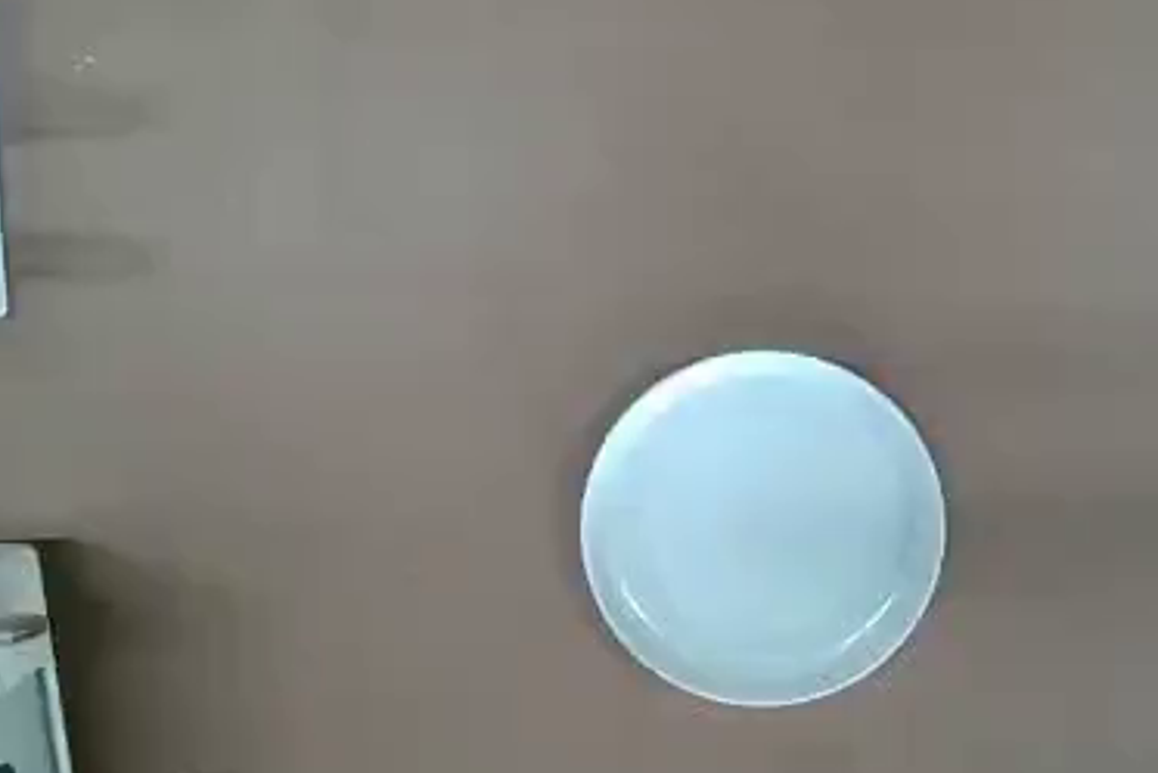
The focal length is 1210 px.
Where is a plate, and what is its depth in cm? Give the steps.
Position in the image: (762, 526)
Opposite edges: (582, 529), (945, 529)
Size in pixels = 945 - 582 = 363 px
Real size ~ 18.5 cm
Distance = focal length * real size / size in pixels = 1210 * 18.5 / 363 = 61.7 cm
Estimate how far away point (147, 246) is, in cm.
61.7
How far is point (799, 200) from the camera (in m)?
0.61
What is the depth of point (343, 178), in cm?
61.0
